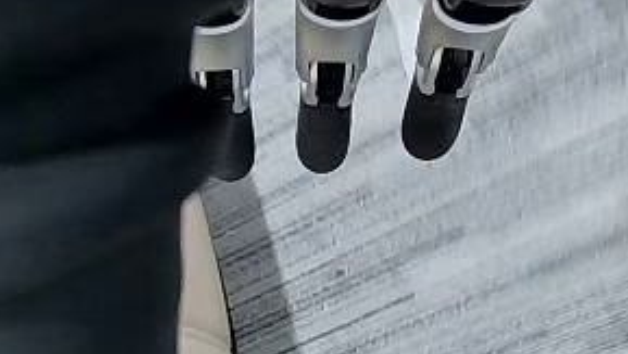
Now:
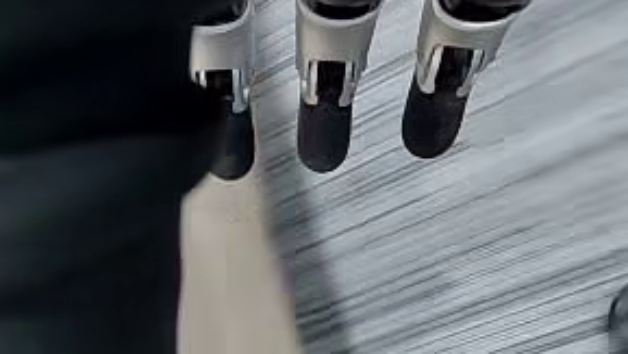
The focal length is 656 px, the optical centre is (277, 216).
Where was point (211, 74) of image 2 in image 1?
on the gripper
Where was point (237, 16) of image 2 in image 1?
on the gripper
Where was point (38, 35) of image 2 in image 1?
on the gripper
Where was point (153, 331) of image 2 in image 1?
on the gripper
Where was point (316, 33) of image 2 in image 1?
on the gripper
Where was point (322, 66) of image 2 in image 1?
on the gripper
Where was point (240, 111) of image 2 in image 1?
on the gripper
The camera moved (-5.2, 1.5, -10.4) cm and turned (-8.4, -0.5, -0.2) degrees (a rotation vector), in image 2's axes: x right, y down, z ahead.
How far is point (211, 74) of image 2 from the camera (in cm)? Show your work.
In image 1: it moves with the camera, so can't triangulate
Estimated depth ≈ 14.5 cm
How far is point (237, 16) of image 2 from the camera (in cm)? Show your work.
In image 1: it moves with the camera, so can't triangulate
Estimated depth ≈ 13.6 cm
